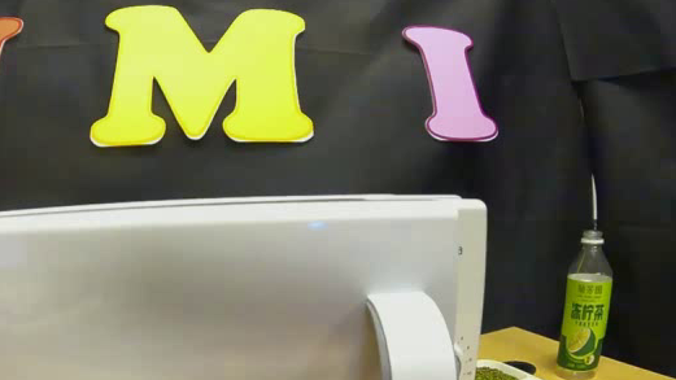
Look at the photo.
Give me the depth of the microwave door at x=121, y=356.
The microwave door at x=121, y=356 sits 0.115 m from the camera.
The green bottle at x=585, y=319 — depth?
The distance from the camera to the green bottle at x=585, y=319 is 0.404 m.
What's the range from the camera to the point at x=155, y=379?
The photo places the point at x=155, y=379 at a depth of 0.117 m.
In terms of distance to the camera, which is greater: the point at x=530, y=65 or the point at x=132, y=368?
In terms of distance to the camera, between the point at x=530, y=65 and the point at x=132, y=368 the larger belongs to the point at x=530, y=65.
Tell me if the point at x=240, y=288 is nearer to the camera than 0.08 m. Yes or no?
no
is the point at x=555, y=31 nearer to camera compared to the point at x=467, y=138
Yes or no?
no
What distance is the point at x=214, y=110 from the camera at?
The point at x=214, y=110 lies at roughly 0.576 m from the camera.
How far is it from the microwave door at x=121, y=356 over to the green bottle at x=585, y=319?
The 3D distance between the microwave door at x=121, y=356 and the green bottle at x=585, y=319 comes to 0.480 m.
